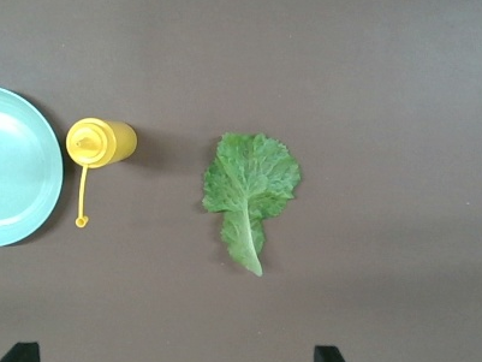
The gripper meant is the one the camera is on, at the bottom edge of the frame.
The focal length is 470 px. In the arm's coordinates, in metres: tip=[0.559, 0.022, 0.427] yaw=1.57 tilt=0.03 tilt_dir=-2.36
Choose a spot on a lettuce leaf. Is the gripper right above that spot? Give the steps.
Lettuce leaf: at (253, 173)
Where the gripper would land: (206, 202)
Gap right in the image ≈ 0.057 m
Gap up in the image ≈ 0.035 m
Image right, in the arm's axes = (cos(yaw), sin(yaw)) = (cos(1.57), sin(1.57)) = (0.001, 1.000)
Image up, in the arm's axes = (-sin(yaw), cos(yaw)) = (-1.000, 0.001)
Move = gap right · image right + gap up · image up = 0.057 · (0.001, 1.000) + 0.035 · (-1.000, 0.001) = (-0.035, 0.057) m
Target = tip + move = (0.559, 0.022) + (-0.035, 0.057) = (0.524, 0.079) m
Distance to move = √((-0.035)² + 0.057²) = 0.067 m
Lined up (within 0.02 m)? 0.067 ≥ 0.02, so no
